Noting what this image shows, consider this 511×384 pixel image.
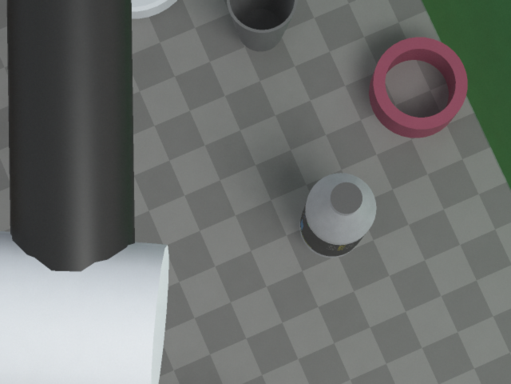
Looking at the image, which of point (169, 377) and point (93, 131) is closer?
point (93, 131)

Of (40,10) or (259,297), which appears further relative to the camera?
(259,297)

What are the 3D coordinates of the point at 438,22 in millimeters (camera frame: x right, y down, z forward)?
(304, -281, 2112)

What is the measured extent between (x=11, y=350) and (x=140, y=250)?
0.101 m

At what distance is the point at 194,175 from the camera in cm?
140.0

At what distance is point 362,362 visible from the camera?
1370mm

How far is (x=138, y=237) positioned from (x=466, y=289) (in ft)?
1.185

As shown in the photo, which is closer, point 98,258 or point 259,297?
point 98,258

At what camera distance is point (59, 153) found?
31.04 inches

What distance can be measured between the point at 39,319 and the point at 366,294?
655 millimetres

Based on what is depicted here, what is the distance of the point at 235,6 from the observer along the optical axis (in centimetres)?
136.1

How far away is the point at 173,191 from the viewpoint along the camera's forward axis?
1.397m

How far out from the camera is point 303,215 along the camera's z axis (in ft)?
4.316

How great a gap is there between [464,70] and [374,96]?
3.96 inches

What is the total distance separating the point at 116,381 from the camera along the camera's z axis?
790 mm

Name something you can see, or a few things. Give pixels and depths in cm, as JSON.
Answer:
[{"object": "bottle", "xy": [337, 214], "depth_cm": 121.0}, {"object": "cup", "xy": [261, 20], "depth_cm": 142.3}]

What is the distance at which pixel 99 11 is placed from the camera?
795 mm

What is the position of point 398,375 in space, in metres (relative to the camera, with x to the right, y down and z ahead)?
(0.154, 0.197, 1.368)
